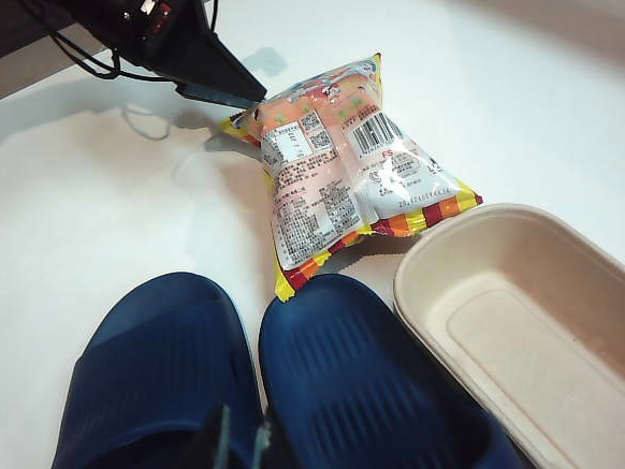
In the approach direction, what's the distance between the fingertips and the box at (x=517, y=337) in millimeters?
Around 156mm.

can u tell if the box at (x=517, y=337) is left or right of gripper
Right.

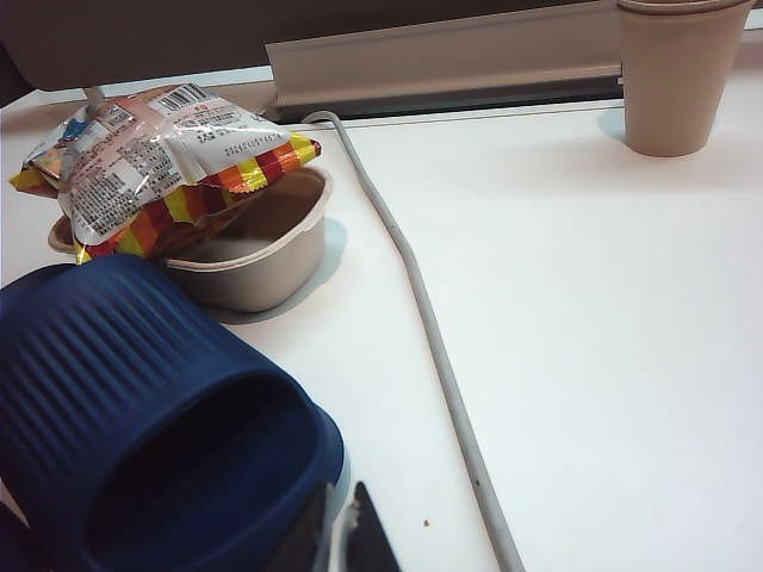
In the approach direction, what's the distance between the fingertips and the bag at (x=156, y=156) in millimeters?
Around 205mm.

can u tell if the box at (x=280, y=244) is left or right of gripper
Left.

